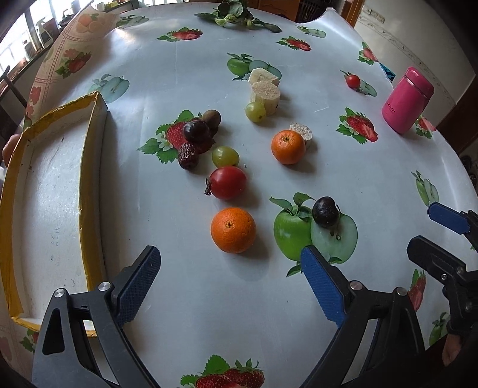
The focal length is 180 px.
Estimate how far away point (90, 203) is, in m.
0.14
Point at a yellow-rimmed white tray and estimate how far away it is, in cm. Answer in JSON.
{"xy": [87, 167], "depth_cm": 14.0}
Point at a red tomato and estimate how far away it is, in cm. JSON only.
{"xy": [228, 182], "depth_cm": 15.1}
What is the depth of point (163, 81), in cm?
22.8
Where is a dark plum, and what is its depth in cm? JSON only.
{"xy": [326, 211], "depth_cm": 14.7}
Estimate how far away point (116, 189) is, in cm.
16.9
